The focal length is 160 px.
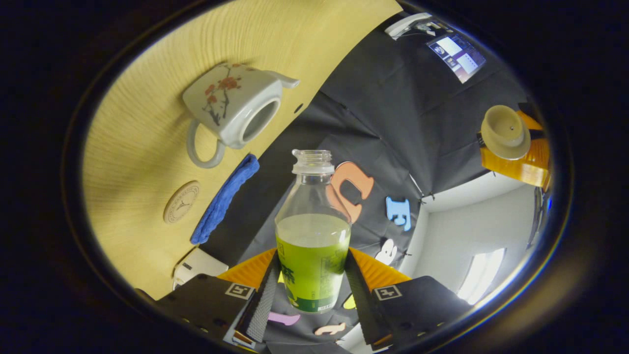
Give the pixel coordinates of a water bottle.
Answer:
(313, 236)

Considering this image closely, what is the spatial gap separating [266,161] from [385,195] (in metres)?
0.834

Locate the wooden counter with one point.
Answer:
(147, 123)

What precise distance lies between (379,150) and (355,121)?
30.1 cm

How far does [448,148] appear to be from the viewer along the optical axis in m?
0.889

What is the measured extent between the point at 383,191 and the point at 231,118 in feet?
3.603

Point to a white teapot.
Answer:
(235,105)

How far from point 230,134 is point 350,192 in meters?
0.838

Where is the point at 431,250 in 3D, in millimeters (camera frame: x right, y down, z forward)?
(1819, 1251, 1725)

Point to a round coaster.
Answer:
(181, 201)

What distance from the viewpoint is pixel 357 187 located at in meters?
0.910

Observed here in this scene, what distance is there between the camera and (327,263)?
0.103m

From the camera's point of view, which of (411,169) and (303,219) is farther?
(411,169)

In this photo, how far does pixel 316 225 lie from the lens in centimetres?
10.5

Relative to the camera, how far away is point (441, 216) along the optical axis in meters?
1.975

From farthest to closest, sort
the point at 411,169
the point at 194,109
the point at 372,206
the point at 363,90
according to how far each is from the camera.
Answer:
the point at 411,169
the point at 372,206
the point at 363,90
the point at 194,109

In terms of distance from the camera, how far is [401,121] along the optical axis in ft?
2.854

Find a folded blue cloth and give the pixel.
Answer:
[226, 198]

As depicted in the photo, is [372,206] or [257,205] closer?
[257,205]

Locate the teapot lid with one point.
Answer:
(505, 131)

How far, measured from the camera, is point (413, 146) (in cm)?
100.5

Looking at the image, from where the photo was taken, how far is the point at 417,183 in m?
1.307

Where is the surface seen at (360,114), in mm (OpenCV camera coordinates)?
(317, -531, 999)
